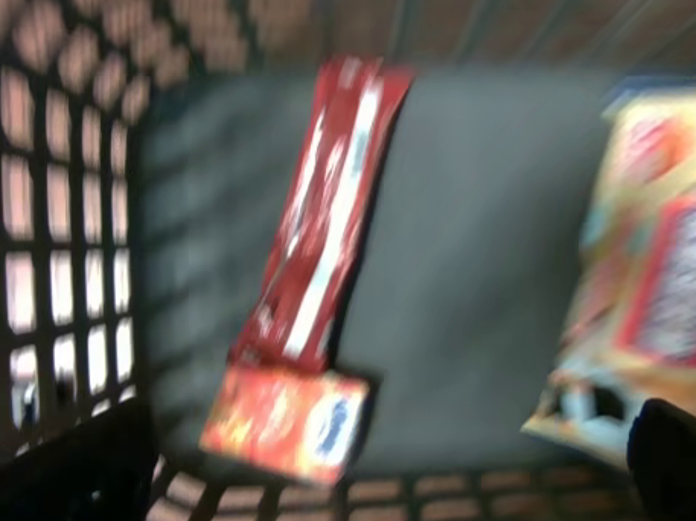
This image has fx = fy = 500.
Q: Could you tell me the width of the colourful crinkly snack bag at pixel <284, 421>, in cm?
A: 5.1 centimeters
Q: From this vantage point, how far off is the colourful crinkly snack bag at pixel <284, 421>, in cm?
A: 25.4 centimeters
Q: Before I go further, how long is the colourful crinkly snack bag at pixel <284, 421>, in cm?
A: 7.3 centimeters
